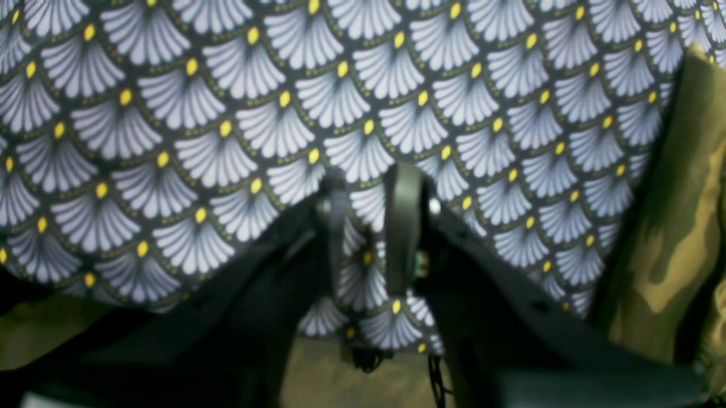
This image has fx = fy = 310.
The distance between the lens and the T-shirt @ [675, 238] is 14.6 centimetres.
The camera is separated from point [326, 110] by 14.1 centimetres.
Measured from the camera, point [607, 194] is 16.7 centimetres away.
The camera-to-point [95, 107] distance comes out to 12.6 centimetres.
